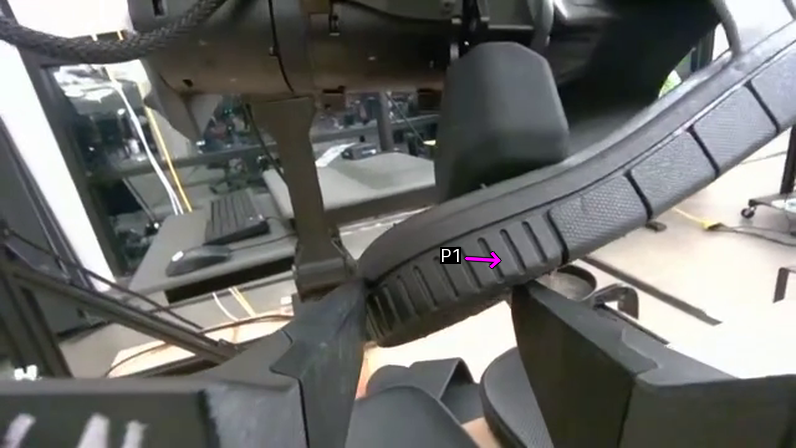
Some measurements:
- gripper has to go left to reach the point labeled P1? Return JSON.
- {"answer": false}
